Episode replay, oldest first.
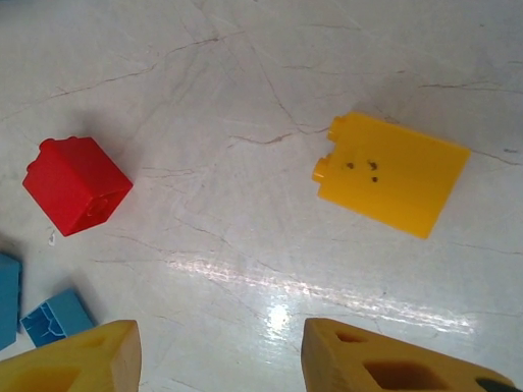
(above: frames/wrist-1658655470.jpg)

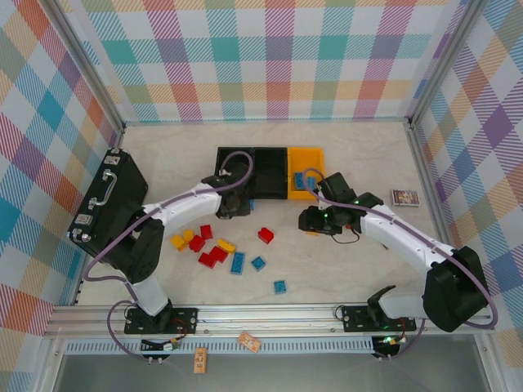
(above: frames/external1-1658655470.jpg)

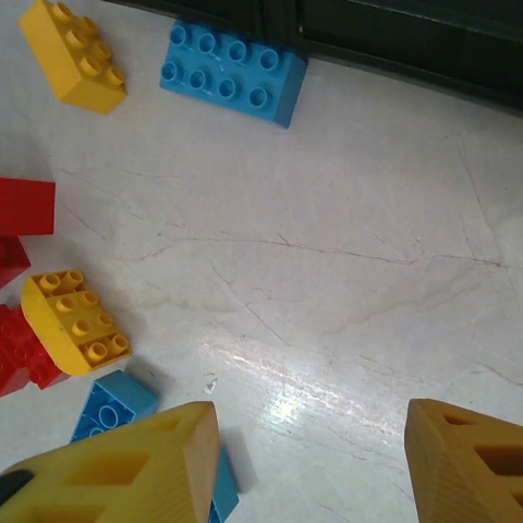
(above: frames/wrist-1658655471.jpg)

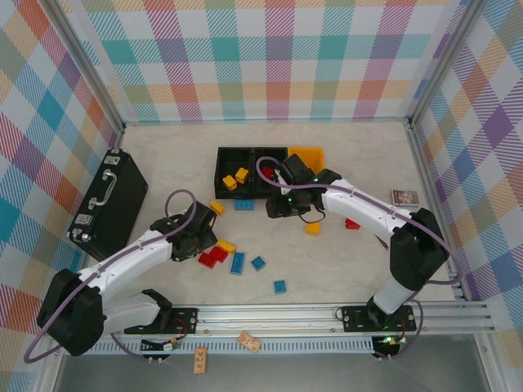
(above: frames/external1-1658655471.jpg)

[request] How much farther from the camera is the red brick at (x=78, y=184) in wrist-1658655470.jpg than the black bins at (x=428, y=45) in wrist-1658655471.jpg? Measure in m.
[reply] 0.046
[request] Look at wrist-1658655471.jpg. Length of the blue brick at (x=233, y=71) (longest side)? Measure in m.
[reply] 0.066
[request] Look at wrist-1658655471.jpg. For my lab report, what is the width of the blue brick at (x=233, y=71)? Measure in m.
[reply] 0.029
